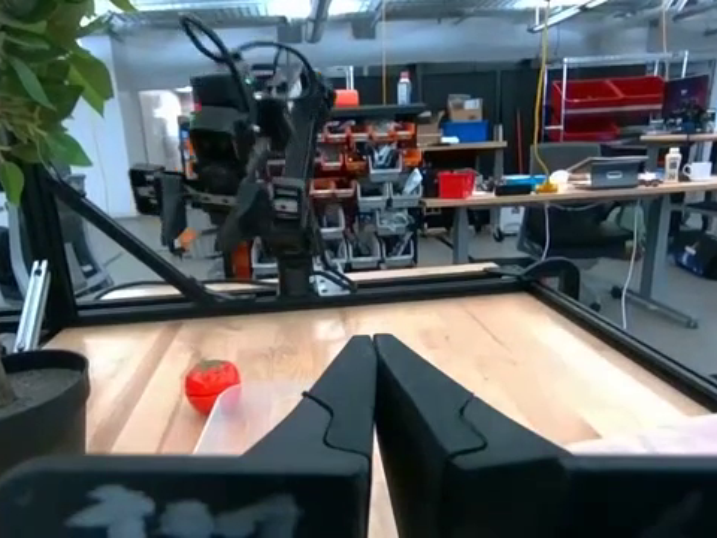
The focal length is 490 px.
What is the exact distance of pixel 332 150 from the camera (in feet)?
7.60

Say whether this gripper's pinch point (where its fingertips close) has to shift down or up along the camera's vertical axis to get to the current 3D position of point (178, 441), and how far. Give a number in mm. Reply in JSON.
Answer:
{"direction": "down", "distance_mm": 137}

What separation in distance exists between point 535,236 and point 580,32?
2.83 m

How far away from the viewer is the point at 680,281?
3401 millimetres

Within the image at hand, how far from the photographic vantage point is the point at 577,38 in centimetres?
471.9

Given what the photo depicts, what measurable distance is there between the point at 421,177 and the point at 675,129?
2487mm

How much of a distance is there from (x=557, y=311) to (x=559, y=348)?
12.8cm

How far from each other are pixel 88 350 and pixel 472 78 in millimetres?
4025

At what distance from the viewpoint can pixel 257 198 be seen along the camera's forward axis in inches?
18.42

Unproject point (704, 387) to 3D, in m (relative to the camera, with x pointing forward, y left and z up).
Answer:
(0.459, -0.314, -0.108)

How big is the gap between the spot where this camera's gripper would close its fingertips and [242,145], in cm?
40.5

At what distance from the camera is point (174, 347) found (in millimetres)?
625

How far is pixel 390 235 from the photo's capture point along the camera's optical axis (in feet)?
8.05

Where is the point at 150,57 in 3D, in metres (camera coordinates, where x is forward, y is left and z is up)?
(4.638, 2.070, 2.098)

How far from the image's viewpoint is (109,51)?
4600 mm

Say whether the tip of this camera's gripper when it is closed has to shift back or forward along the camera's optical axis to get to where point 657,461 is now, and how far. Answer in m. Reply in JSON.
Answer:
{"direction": "back", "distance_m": 0.074}

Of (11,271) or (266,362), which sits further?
(11,271)

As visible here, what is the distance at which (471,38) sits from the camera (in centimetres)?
469.6

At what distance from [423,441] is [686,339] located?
298.2 cm

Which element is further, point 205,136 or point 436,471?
point 205,136

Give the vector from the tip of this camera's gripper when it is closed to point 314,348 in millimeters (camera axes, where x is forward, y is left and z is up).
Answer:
(498, 59, -82)

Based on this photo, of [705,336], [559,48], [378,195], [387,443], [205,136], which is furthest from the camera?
[559,48]

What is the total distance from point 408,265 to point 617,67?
3.10 meters

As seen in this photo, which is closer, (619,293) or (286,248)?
(286,248)

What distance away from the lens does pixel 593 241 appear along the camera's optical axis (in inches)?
117.35

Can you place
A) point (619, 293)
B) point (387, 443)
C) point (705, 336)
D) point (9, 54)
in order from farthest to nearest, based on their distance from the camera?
1. point (619, 293)
2. point (705, 336)
3. point (9, 54)
4. point (387, 443)

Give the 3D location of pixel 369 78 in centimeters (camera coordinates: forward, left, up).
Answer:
(405.0, -8.7, 159.0)
